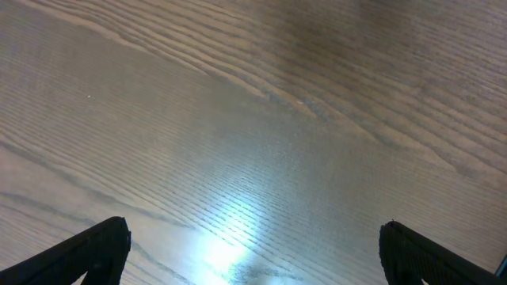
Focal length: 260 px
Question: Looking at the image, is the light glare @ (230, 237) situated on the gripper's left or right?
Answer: left

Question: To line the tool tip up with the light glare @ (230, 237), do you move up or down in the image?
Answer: down

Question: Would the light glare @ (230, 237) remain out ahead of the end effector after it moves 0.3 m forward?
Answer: No.

